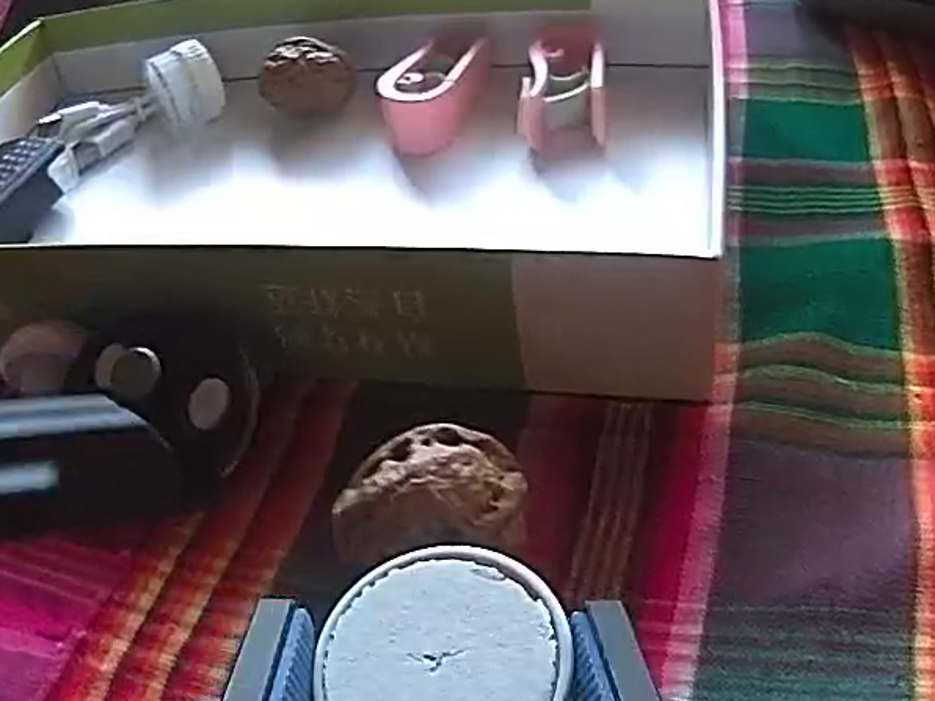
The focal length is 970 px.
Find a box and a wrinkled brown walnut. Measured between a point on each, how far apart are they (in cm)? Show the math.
Box: at (476, 264), depth ~ 17.3 cm
Wrinkled brown walnut: at (440, 483), depth ~ 14.9 cm
Gap in the image plane ~ 3.8 cm
Depth gap = 17.3 - 14.9 = 2.4 cm
Straight-line distance = sqrt(gap in the image plane**2 + depth gap**2) = sqrt(3.8**2 + 2.4**2) = 4.5 cm
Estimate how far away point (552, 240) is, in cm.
22.9
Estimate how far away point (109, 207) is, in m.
0.274
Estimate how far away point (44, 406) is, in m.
0.151
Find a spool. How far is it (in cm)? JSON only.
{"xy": [440, 661], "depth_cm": 11.7}
